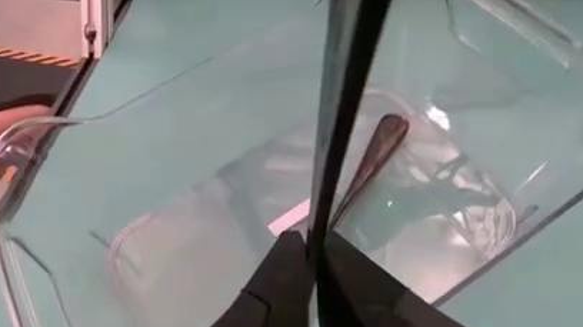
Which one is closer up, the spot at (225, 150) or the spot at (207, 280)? spot at (207, 280)
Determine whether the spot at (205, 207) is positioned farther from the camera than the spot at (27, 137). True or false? false
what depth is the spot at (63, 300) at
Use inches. 10.7
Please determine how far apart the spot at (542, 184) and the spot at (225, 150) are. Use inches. 7.8
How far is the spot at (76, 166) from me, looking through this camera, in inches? 12.8
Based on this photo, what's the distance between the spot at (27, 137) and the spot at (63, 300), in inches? 5.6
